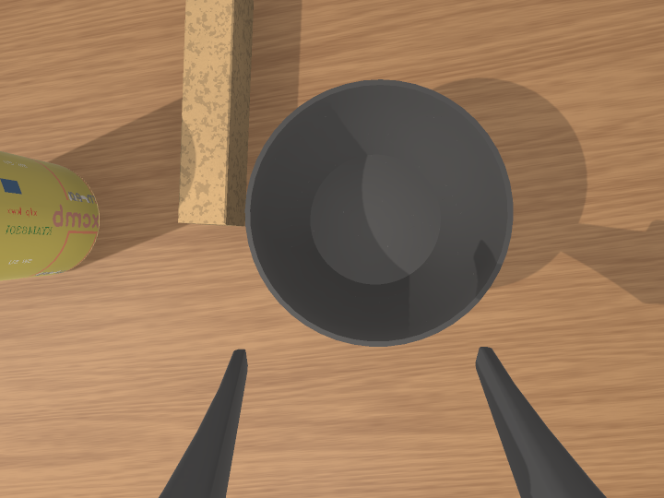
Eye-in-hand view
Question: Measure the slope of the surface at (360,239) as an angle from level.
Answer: 0 deg

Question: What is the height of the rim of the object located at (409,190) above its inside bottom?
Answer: 5.3 centimeters

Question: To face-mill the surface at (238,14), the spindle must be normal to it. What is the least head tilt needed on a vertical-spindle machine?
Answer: 89 deg

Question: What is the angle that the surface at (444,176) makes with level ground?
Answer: 63 deg

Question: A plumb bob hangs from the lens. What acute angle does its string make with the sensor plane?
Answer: 84 deg

